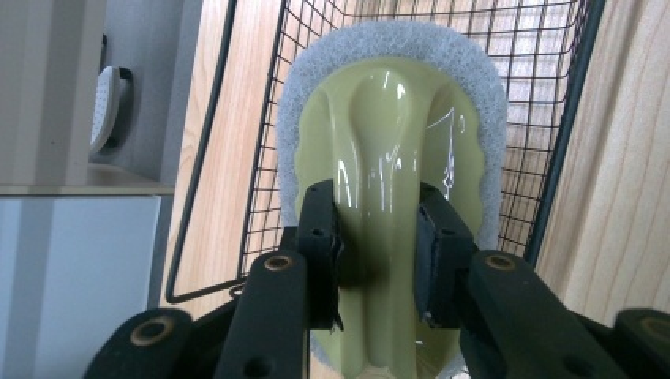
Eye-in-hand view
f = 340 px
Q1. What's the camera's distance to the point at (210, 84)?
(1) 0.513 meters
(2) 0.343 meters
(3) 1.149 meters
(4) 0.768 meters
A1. 2

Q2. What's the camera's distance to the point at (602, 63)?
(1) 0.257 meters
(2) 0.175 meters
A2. 2

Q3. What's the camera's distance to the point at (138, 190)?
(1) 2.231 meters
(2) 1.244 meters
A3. 2

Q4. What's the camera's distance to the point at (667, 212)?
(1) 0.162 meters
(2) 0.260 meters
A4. 1

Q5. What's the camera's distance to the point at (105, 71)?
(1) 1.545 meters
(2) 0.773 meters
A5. 1

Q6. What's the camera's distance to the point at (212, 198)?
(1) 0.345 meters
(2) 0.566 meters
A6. 1

